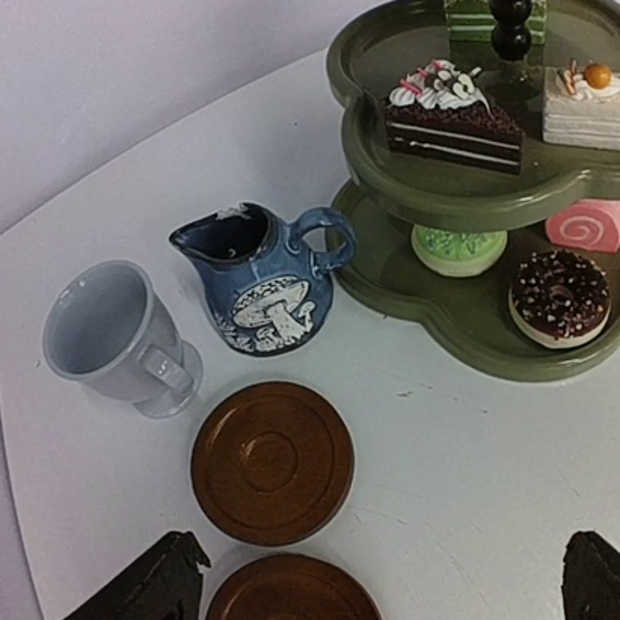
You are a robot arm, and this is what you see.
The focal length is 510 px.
Is the tool tip left of the jug near (267, 281)? Write 1 for yes and 0 for no.
0

Please report the left/right offset of the doughnut near (558, 288) from the gripper. In centimeters, please. A rough figure will do. Say it as you would aloud.
right by eleven centimetres

Determine the axial distance between the fingertips and the doughnut near (558, 288). In centimeters, please. A rough figure will do. Say it as you would aloud.
twenty-three centimetres

What is the remaining forward travel for the fingers to reach the jug near (267, 281) in centimeters? A rough figure will do. Say it as you would aloud.
twenty-three centimetres

